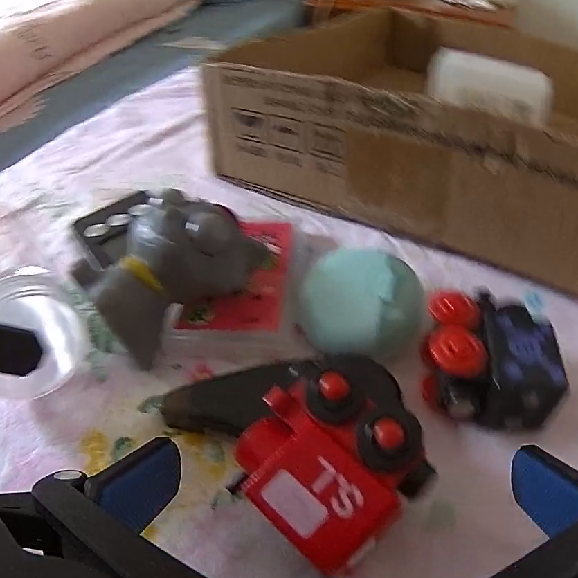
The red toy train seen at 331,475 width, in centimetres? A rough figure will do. I'd say 5 centimetres.
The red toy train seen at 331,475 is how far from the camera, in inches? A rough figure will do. The depth is 5 inches.
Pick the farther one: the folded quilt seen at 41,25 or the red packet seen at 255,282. Probably the folded quilt.
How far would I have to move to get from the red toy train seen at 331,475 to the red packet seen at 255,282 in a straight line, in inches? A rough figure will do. I get 4 inches.
